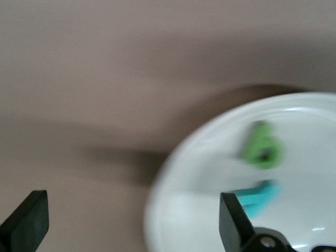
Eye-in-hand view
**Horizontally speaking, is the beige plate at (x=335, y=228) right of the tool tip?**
yes

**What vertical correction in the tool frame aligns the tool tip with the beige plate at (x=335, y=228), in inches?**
Move 2.1 in down.

